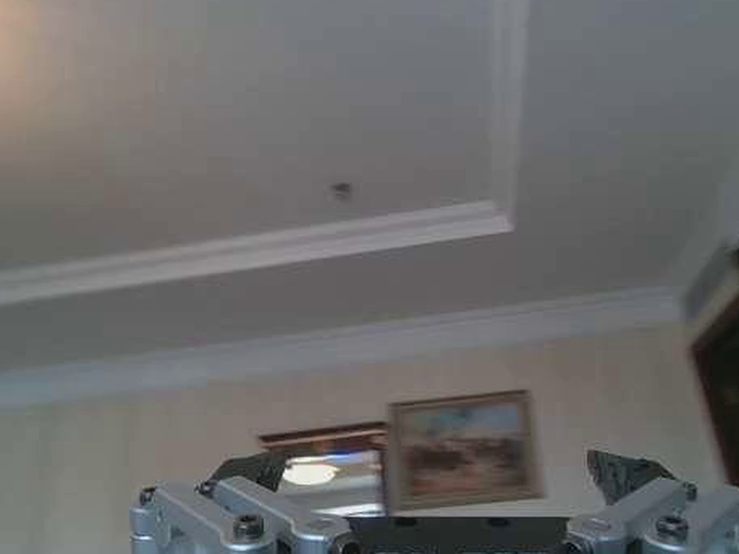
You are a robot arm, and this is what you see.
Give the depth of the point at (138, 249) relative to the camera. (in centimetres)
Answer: 315.3 cm
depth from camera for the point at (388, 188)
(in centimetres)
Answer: 282.8 cm
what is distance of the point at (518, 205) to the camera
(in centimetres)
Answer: 278.8 cm
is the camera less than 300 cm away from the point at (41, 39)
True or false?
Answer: true
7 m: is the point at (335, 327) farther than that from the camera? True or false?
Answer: false
